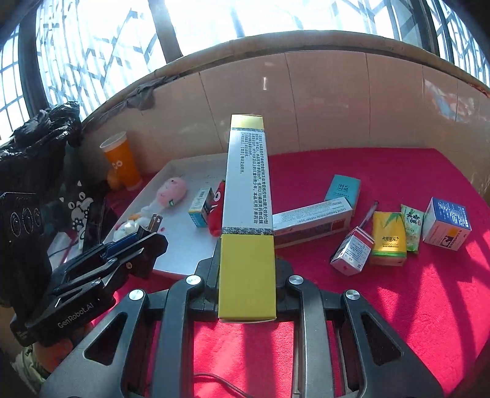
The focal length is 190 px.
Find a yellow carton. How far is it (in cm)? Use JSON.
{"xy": [388, 234], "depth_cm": 18.5}
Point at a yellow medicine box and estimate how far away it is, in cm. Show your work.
Pixel: (247, 220)
Edges: (222, 218), (272, 218)
Size in pixels = 272 − 222 = 50 px
Actual size ≈ 2.0 cm
Depth = focal length × actual size / size in pixels = 190 × 2.0 / 50 = 7.6 cm
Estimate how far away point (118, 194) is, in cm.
51.3
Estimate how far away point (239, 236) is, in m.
0.072
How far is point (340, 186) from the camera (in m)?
0.281
